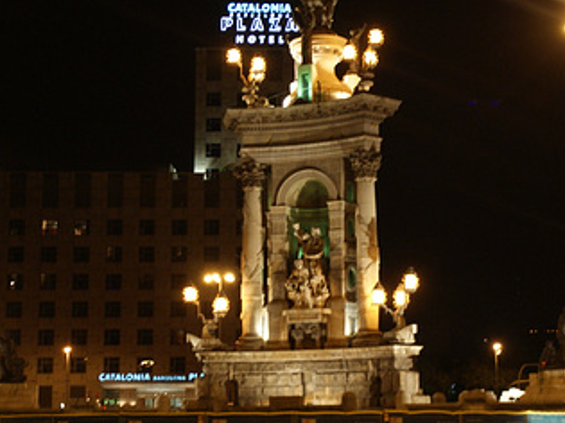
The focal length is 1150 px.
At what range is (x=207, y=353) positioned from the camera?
50237mm

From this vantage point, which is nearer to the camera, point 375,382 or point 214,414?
point 214,414

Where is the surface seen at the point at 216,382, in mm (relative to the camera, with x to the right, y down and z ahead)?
(-2877, 7456, 50260)

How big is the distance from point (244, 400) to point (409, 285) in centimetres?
873

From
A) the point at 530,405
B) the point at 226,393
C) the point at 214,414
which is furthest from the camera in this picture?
the point at 226,393

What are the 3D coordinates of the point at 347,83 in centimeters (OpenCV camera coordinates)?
(305, -605, 5405)

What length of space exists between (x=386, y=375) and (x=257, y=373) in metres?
6.00

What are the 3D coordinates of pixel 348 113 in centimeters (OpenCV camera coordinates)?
(298, -439, 5147)

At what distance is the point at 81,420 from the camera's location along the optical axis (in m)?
36.6

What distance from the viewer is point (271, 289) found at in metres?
51.3

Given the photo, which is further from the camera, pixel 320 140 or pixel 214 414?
pixel 320 140

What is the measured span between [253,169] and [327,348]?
9.56m

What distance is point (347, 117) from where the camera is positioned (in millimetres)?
51573

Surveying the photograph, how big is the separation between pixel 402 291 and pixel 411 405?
569 centimetres

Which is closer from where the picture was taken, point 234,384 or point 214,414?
point 214,414

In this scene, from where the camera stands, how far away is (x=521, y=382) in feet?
241

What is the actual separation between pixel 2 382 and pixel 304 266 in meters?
13.6

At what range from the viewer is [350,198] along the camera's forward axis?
51.3 metres

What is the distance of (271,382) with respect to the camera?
49.5 metres

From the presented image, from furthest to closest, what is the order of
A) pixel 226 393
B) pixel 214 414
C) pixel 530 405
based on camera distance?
pixel 226 393
pixel 530 405
pixel 214 414

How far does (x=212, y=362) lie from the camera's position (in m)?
50.4

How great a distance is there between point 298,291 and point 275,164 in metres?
6.36

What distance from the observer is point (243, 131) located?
176ft
